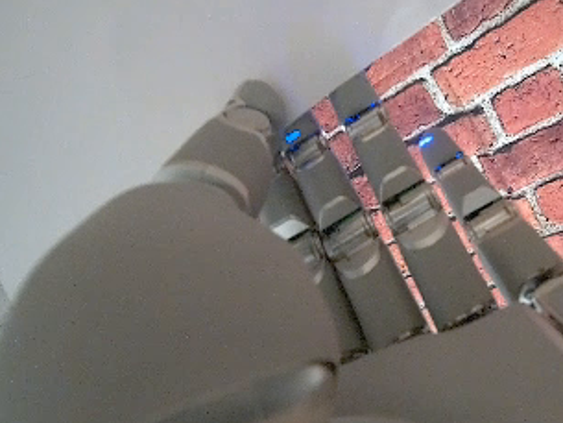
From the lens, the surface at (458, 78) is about 50.1cm away.
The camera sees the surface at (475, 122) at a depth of 51.7cm.
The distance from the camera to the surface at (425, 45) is 50.4cm.
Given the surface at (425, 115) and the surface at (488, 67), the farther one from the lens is the surface at (425, 115).
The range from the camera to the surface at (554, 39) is 42.5cm.
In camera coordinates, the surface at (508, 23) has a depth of 44.5cm.
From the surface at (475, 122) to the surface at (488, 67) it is 6.8cm.
